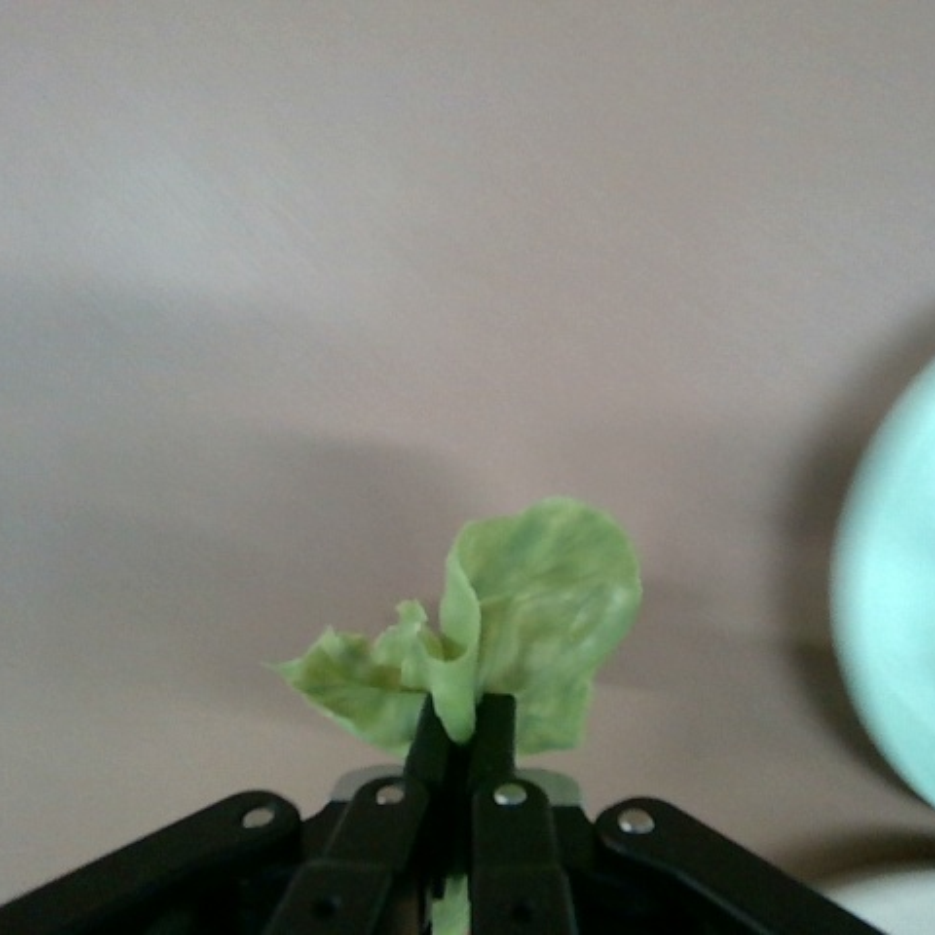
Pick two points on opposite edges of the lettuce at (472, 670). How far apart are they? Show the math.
Real span ≈ 7.3 cm
Edge pixels: (372, 745), (634, 551)
Apparent span = √((634 - 372)² + (745 - 551)²) = 326 px
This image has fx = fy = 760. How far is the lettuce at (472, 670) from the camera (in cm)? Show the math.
Distance = focal length × real span / apparent span = 760 × 7.3 / 326 = 17.0 cm
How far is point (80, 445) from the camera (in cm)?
26.2
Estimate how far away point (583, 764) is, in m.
0.272
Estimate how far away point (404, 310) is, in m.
0.249
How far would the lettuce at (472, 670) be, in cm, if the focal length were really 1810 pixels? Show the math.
Distance = focal length × real span / apparent span = 1810 × 7.3 / 326 = 40.5 cm
